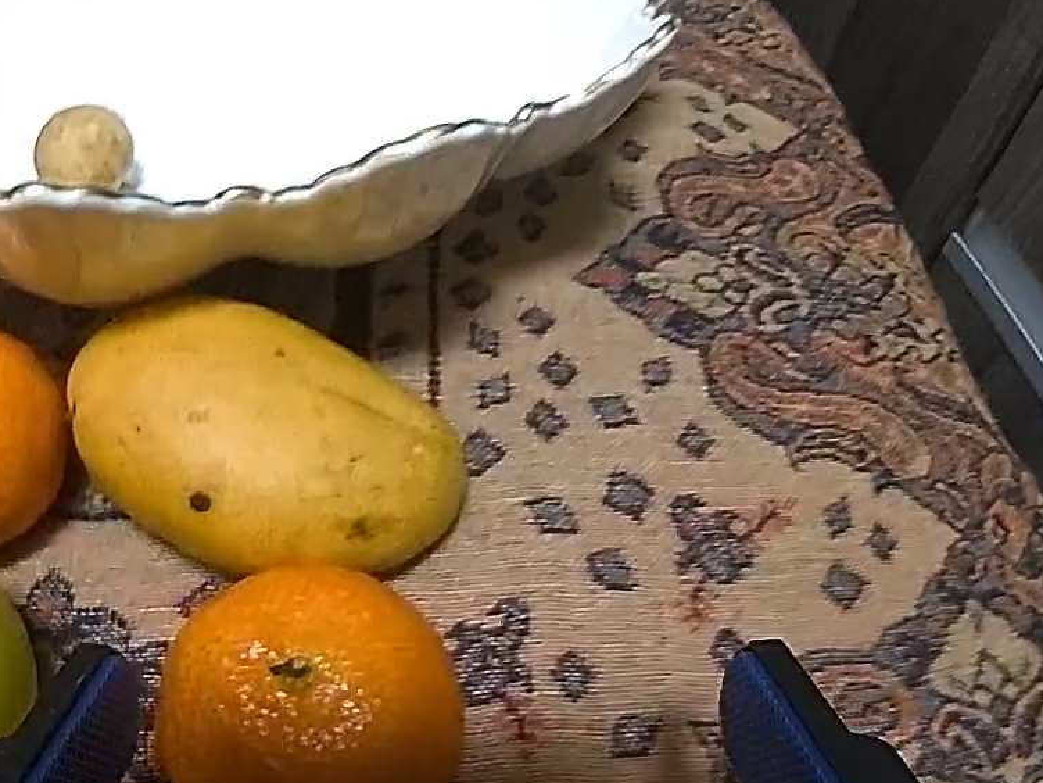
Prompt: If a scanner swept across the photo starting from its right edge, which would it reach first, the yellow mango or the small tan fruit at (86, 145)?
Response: The yellow mango.

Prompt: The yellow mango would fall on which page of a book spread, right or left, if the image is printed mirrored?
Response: Right.

